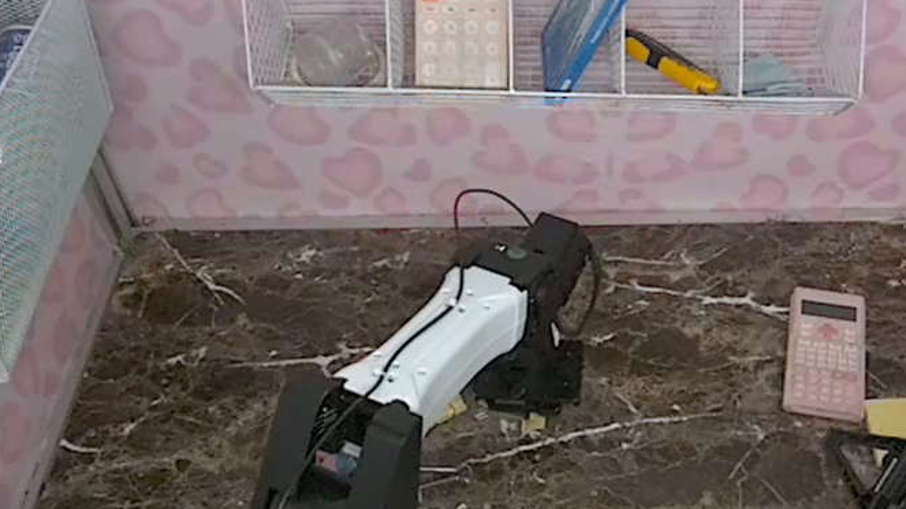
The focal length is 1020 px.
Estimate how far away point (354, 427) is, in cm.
66.7
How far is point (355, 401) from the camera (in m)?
0.656
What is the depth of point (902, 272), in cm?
118.3
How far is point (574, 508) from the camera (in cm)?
99.0
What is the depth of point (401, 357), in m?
0.686
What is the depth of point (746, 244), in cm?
121.4
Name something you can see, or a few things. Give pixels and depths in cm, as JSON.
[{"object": "pink calculator", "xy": [823, 326], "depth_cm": 111.2}]
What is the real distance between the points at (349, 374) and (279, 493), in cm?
8.7
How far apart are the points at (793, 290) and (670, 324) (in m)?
0.145
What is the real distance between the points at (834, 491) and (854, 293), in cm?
26.2
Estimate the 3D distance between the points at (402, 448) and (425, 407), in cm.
4.2
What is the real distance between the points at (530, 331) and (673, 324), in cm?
37.2
